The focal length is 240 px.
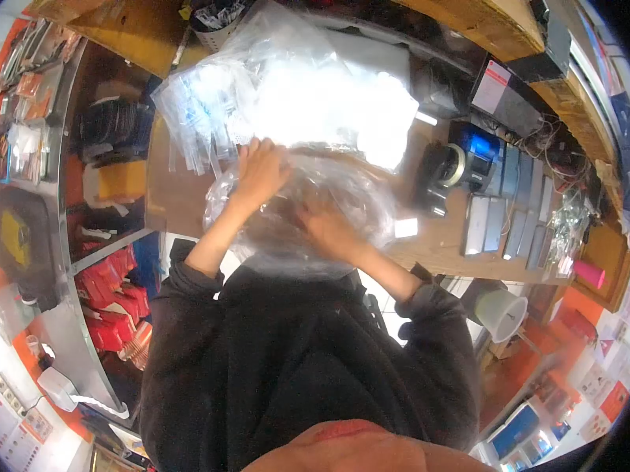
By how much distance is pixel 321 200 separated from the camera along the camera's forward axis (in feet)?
1.60

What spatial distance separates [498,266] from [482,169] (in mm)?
376

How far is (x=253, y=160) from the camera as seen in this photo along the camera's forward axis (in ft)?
1.25

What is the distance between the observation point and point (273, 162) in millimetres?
388

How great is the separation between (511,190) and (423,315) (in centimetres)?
55.0

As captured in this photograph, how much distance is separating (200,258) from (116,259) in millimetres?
1091

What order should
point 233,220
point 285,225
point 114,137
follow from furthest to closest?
point 114,137 > point 285,225 > point 233,220

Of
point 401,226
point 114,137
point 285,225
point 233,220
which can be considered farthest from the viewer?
point 114,137

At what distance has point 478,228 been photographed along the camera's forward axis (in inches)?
22.39

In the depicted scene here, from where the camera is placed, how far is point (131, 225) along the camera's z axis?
1083 millimetres

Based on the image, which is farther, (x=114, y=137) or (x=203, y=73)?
(x=114, y=137)

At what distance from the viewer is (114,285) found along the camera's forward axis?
3.153ft

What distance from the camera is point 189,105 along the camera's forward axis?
39.7 cm

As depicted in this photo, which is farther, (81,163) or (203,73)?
(81,163)

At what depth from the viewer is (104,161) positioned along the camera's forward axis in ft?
2.81

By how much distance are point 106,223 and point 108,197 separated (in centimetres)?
18.0

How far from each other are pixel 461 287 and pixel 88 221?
2578mm

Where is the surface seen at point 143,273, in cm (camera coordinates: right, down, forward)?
(-104.3, 24.1, 120.8)

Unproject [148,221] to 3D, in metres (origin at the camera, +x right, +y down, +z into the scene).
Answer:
(-0.393, -0.032, 0.476)

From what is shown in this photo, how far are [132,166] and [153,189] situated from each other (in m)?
0.77

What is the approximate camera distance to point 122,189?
37.75 inches

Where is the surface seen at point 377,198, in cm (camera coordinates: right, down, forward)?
(11.4, -6.7, 43.0)
